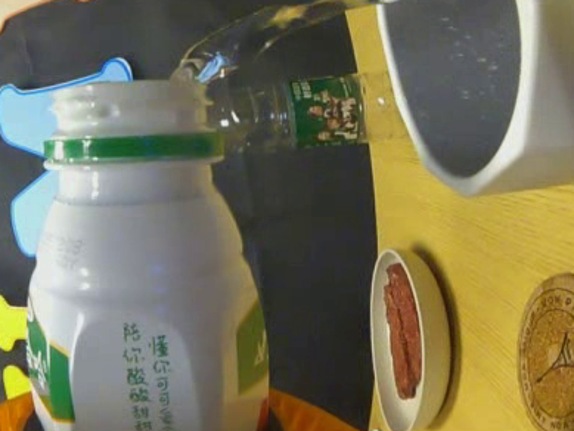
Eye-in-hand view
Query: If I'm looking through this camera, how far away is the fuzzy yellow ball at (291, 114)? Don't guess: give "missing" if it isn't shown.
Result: missing
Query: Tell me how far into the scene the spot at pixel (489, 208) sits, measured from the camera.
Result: 321 mm
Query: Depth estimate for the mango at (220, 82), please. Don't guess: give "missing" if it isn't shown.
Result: missing
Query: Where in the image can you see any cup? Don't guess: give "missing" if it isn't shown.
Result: (531, 36)
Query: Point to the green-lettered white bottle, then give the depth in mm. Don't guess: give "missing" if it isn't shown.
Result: (148, 316), 85 mm
